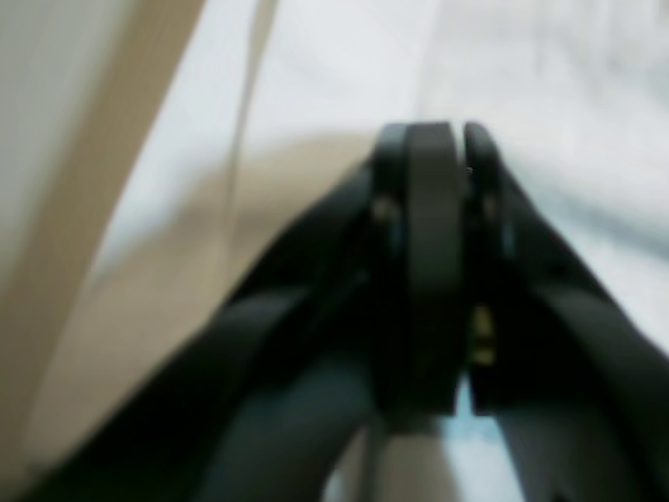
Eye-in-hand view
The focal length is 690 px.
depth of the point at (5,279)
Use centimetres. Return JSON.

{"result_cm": 13.7}

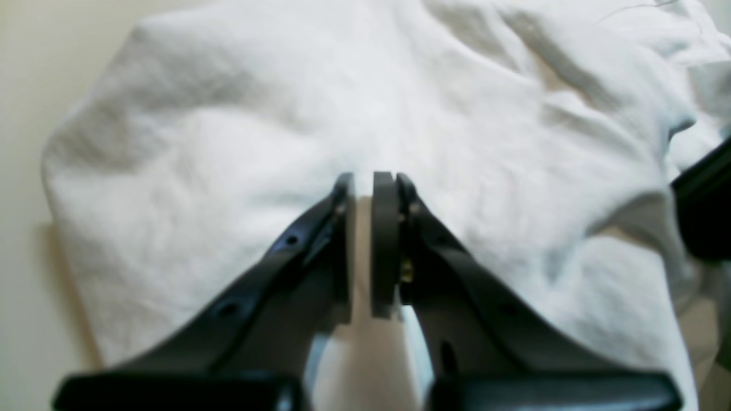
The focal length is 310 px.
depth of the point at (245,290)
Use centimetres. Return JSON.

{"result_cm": 6.6}

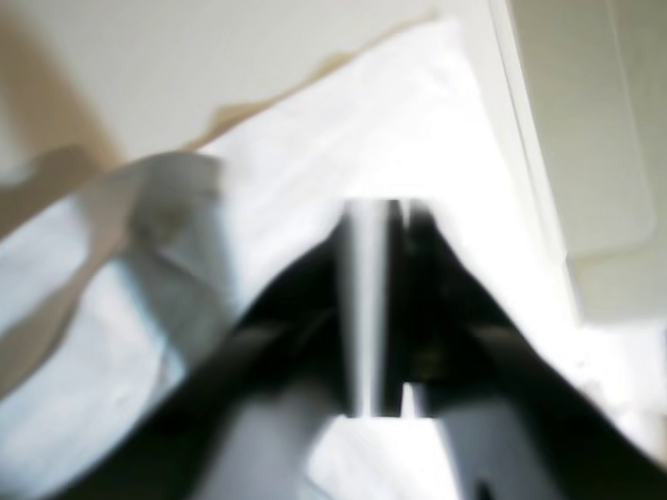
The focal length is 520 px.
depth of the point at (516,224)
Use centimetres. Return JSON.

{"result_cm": 43.4}

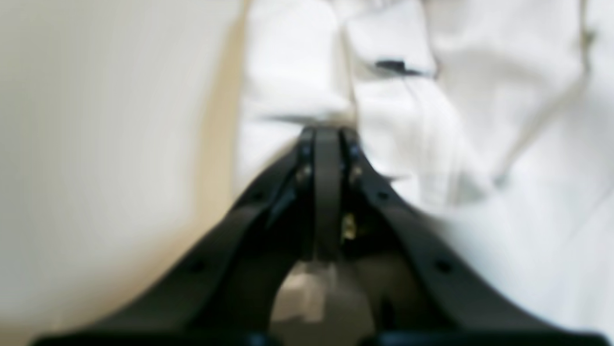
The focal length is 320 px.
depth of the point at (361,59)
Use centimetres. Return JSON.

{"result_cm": 13.3}

